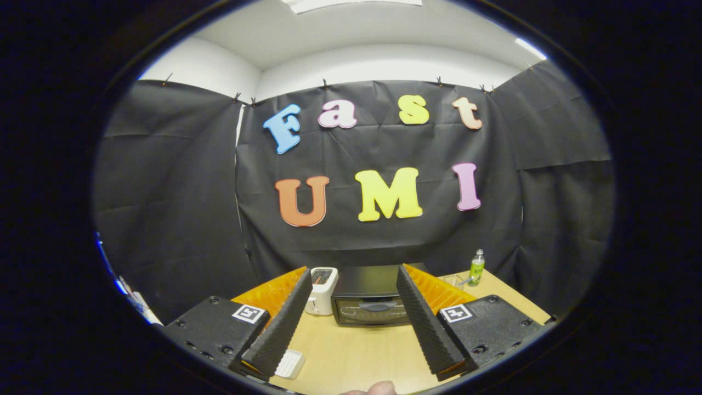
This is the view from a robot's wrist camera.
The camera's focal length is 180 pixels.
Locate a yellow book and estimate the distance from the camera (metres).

Not in the image.

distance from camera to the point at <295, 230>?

0.98 m.

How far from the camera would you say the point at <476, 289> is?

0.57 m.

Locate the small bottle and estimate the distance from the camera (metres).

<476, 267>, 0.62 m

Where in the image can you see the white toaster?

<320, 288>

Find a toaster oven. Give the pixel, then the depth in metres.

<371, 302>, 0.47 m

